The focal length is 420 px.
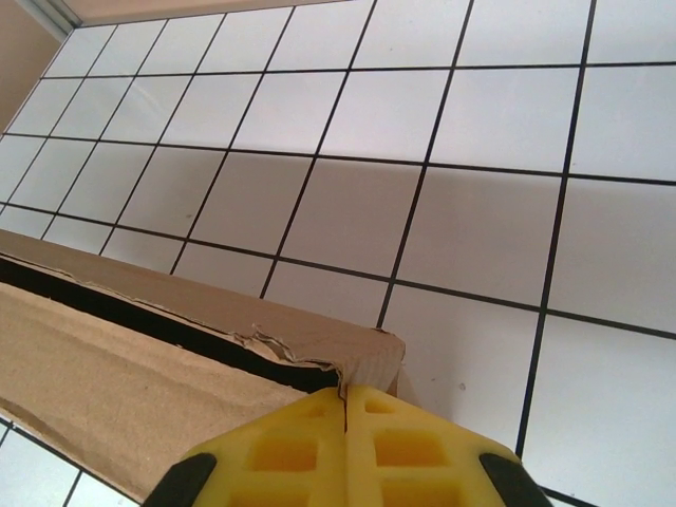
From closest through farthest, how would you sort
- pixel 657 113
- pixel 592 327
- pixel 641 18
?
pixel 592 327 → pixel 657 113 → pixel 641 18

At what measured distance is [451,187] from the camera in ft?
1.03

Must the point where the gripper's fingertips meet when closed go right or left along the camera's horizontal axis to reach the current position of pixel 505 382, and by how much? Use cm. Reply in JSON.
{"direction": "right", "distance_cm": 9.9}

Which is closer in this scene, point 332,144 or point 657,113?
point 657,113

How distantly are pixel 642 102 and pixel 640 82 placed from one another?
0.02m

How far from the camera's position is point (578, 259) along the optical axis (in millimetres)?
265

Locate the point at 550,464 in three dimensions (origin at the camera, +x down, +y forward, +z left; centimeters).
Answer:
(11.3, 22.7, -11.7)

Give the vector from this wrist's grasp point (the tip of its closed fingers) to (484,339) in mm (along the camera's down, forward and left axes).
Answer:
(17, 171, -91)

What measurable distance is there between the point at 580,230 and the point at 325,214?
0.18 meters

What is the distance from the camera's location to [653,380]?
0.744 feet

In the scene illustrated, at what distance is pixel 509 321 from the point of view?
26.4 cm

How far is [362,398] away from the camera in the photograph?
0.272 ft

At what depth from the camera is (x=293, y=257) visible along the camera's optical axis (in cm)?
33.7

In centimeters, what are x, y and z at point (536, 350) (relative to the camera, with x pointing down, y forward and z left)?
(5.6, 25.2, -12.1)

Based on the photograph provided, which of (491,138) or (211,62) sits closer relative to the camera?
(491,138)

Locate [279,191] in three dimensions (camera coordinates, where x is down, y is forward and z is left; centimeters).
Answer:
(-5.9, 37.0, 5.2)

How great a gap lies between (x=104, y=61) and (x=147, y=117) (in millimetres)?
170

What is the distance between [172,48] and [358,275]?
0.41 metres

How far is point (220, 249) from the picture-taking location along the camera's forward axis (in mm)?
366

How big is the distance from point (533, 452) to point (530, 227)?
14.1cm

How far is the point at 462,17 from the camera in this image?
38.0cm

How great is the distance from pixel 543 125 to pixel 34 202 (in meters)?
0.55

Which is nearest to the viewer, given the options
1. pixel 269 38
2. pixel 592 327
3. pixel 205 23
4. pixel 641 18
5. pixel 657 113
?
pixel 592 327

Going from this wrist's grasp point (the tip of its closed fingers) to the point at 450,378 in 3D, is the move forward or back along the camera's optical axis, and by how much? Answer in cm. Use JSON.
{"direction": "forward", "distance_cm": 16.9}

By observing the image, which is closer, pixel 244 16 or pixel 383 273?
pixel 383 273

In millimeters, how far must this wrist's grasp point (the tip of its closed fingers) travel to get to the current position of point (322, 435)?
25

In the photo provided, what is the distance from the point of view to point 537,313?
260 mm
